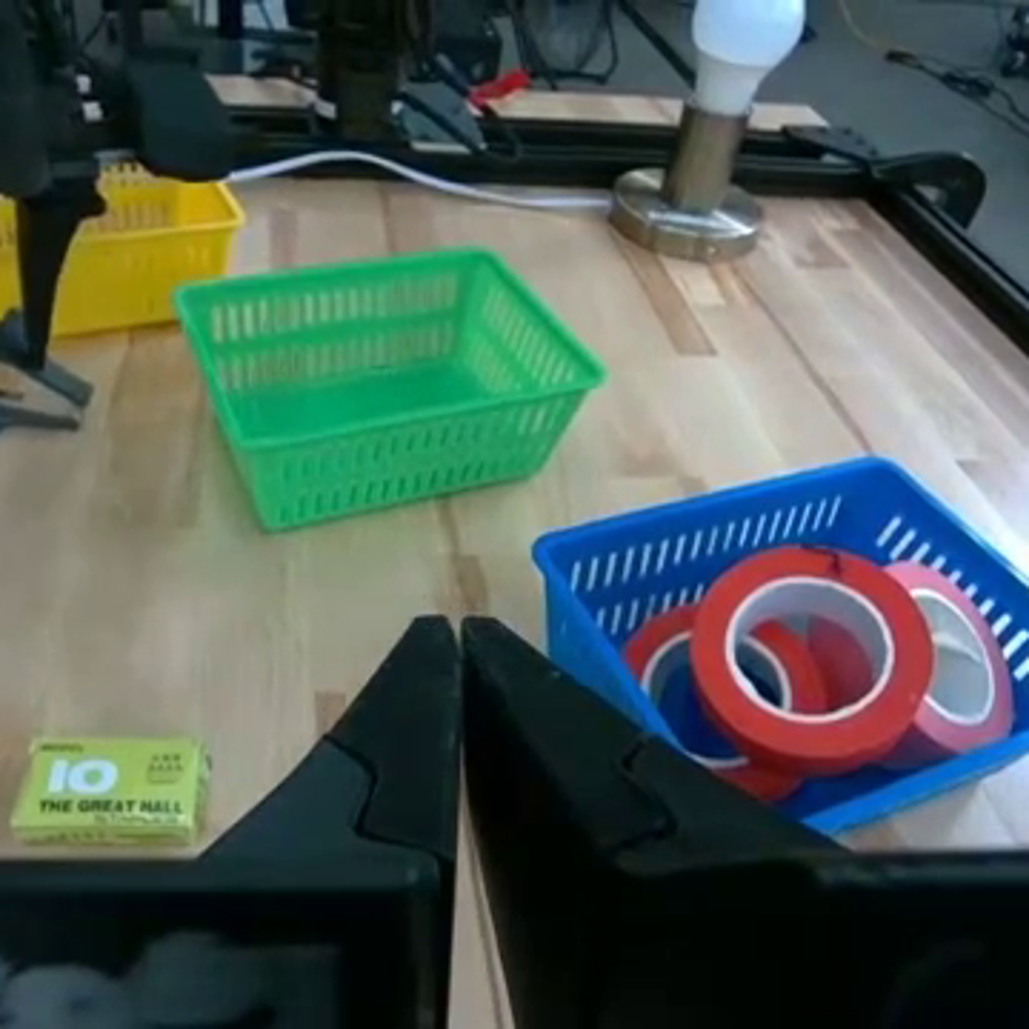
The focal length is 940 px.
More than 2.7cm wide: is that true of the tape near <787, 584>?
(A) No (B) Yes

B

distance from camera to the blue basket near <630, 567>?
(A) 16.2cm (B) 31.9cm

B

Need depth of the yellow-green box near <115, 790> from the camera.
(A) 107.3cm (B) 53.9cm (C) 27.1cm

C

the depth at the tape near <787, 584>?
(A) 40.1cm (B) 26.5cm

B

